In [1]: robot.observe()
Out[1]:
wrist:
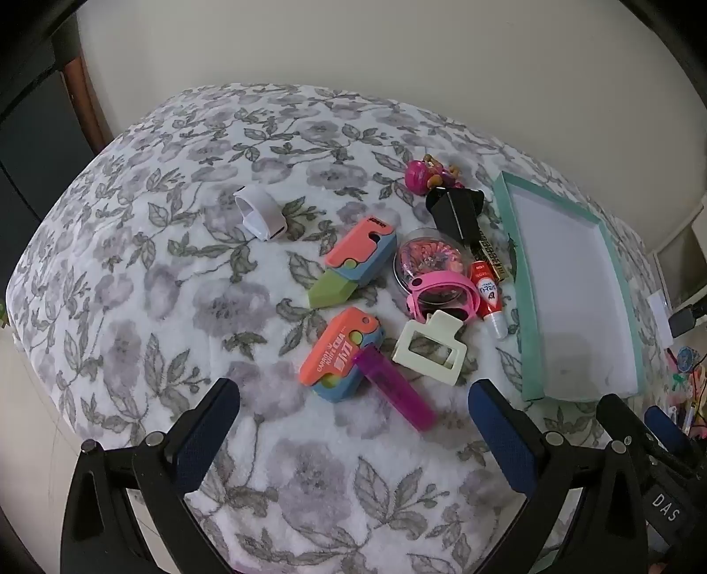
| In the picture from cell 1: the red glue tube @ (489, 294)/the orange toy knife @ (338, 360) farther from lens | the red glue tube |
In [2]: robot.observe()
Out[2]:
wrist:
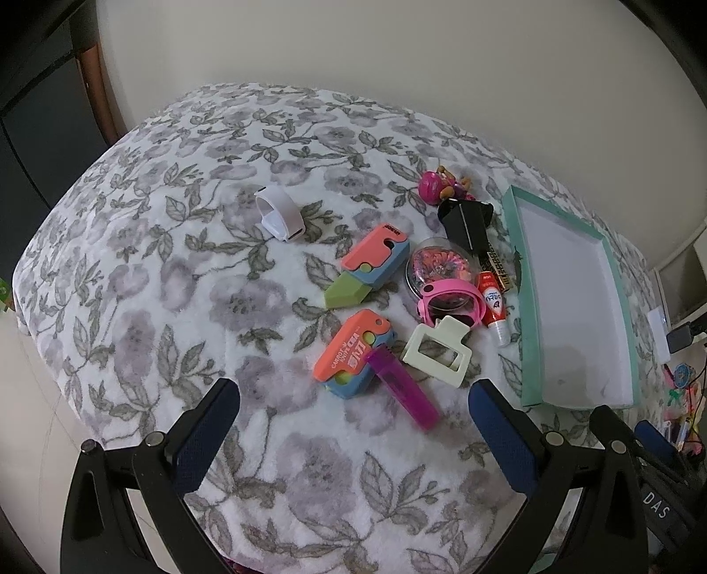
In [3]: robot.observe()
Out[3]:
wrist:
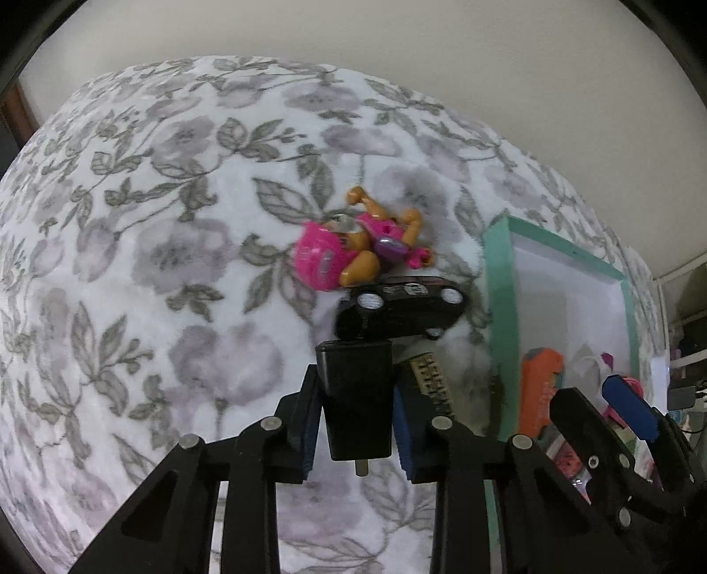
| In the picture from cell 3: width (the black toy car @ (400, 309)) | 0.032 m |
